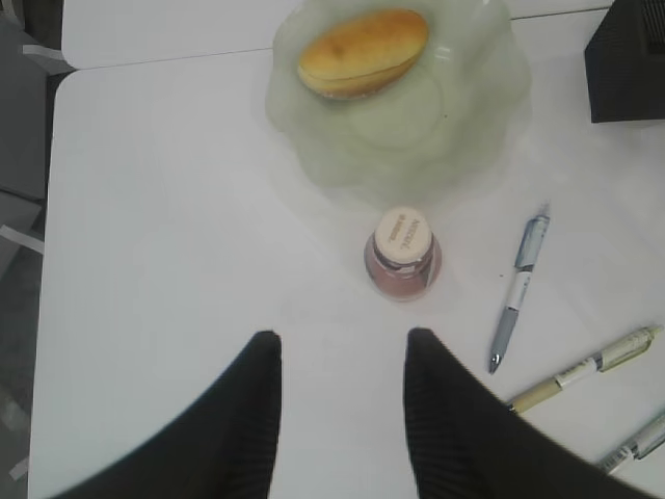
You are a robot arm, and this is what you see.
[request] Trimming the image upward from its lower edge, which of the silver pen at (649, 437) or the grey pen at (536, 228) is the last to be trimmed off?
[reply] the grey pen
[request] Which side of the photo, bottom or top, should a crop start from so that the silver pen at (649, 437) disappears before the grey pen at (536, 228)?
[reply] bottom
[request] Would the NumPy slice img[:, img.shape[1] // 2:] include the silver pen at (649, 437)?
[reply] yes
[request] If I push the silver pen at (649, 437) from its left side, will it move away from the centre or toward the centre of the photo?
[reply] away from the centre
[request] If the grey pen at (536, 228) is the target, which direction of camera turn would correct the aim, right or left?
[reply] right
